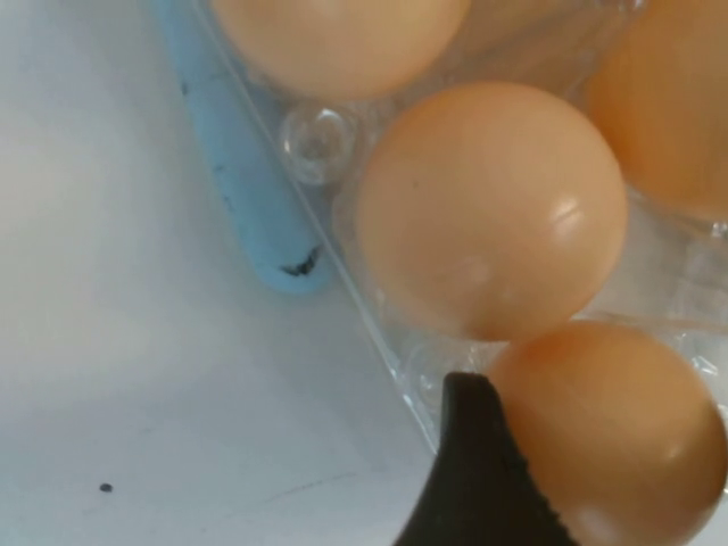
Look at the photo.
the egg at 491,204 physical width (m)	0.043
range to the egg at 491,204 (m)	0.102
